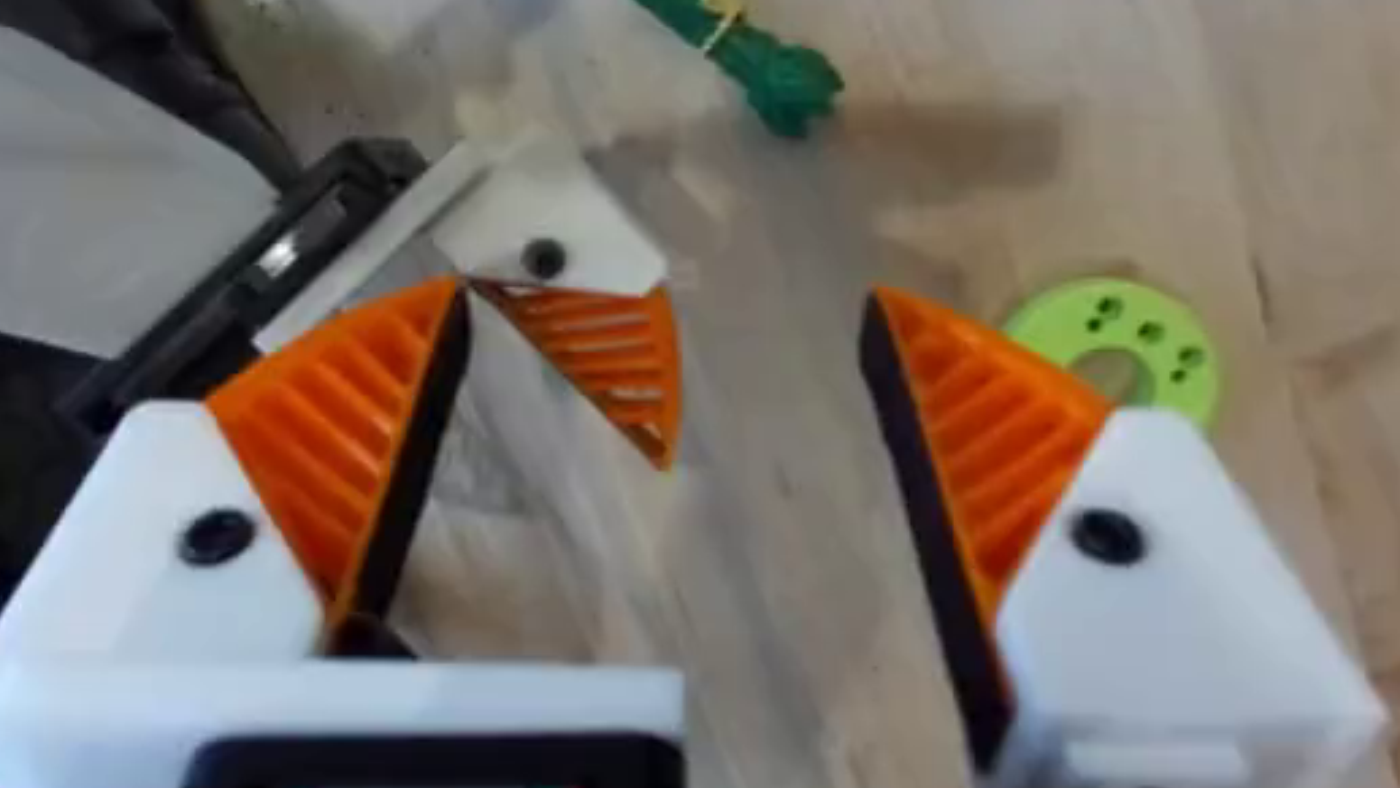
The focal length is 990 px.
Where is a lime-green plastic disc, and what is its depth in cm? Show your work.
Position in the image: (1089, 318)
Opposite edges: (1039, 295), (1221, 386)
Size in the image = sqrt((1221 - 1039)**2 + (386 - 295)**2) = 203 px
Physical size ~ 8.1 cm
Distance from the camera = focal length * physical size / size in the image = 990 * 8.1 / 203 = 39.5 cm
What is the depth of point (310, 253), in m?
0.24
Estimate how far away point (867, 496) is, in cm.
44.3
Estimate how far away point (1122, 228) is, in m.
0.41
